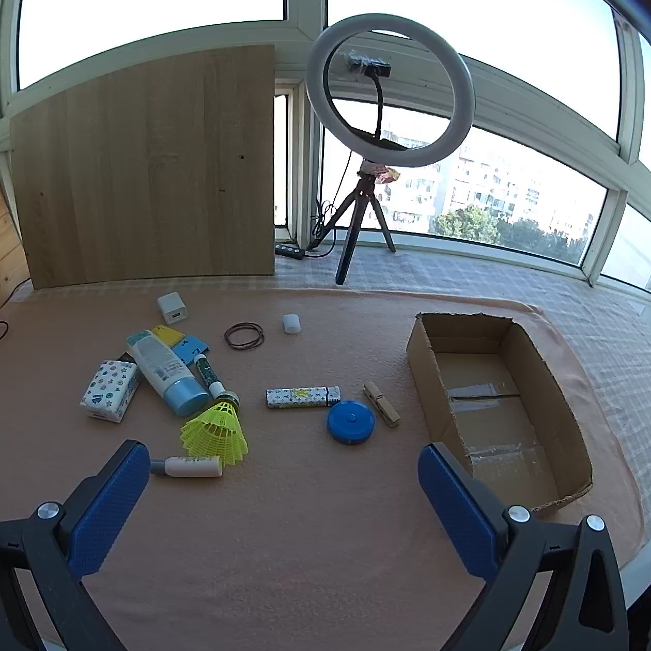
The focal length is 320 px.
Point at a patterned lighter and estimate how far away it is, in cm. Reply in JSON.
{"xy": [303, 396], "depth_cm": 34.8}
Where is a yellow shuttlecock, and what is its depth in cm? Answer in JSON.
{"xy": [216, 428], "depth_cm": 28.1}
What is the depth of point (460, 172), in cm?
54.1
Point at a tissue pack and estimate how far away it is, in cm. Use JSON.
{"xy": [111, 383], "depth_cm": 33.5}
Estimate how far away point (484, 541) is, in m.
0.057
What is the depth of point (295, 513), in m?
0.263
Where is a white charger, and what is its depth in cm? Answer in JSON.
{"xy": [172, 308], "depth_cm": 44.7}
